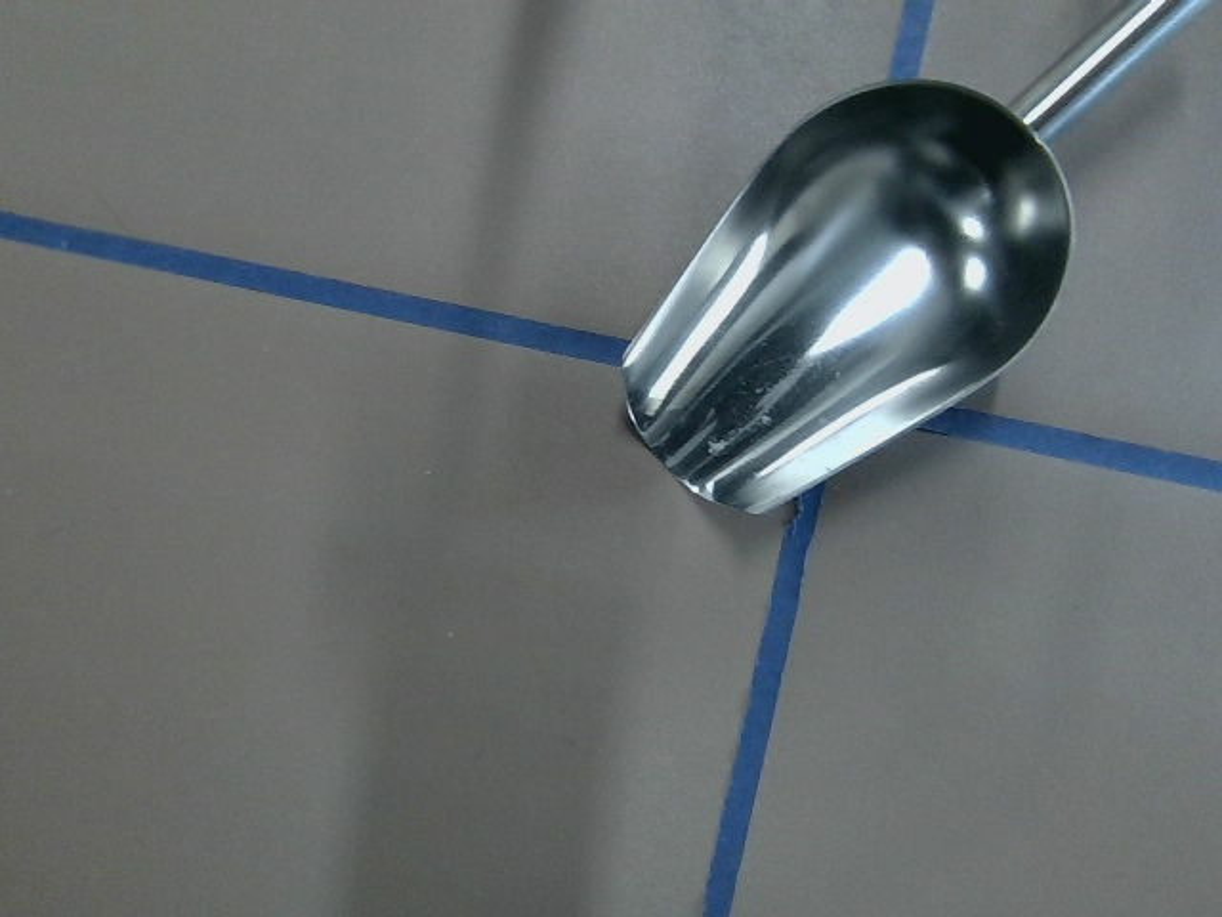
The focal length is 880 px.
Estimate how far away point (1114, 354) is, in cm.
30.6
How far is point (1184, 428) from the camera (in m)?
0.304
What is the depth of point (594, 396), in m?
0.320
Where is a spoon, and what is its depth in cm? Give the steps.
Pixel: (884, 266)
Edge pixels: (815, 115), (1034, 334)
Span in the image = √((1034 - 815)² + (334 - 115)²) = 310 px
True span ≈ 9.7 cm
Distance = focal length × true span / span in the image = 880 × 9.7 / 310 = 27.5 cm
